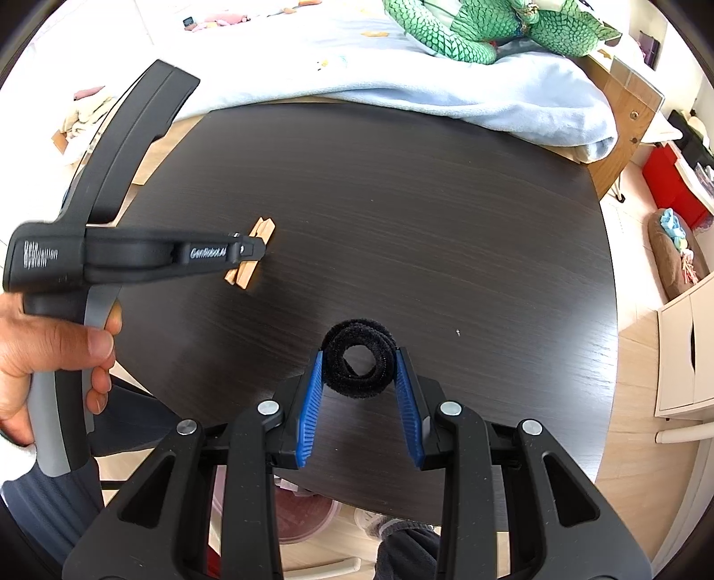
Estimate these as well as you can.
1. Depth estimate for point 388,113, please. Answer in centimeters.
roughly 28.8 cm
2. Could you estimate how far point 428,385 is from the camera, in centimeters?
roughly 9.6 cm
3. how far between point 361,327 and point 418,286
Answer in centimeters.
roughly 8.3 cm
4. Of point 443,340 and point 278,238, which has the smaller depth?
point 443,340
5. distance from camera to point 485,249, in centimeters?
roughly 20.0 cm
